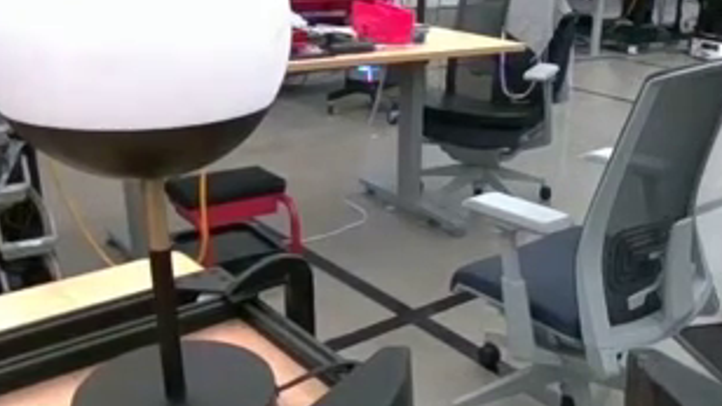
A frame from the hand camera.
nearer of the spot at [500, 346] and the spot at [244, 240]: the spot at [500, 346]
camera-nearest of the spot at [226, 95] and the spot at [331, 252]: the spot at [226, 95]
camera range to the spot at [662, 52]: 5.42 m
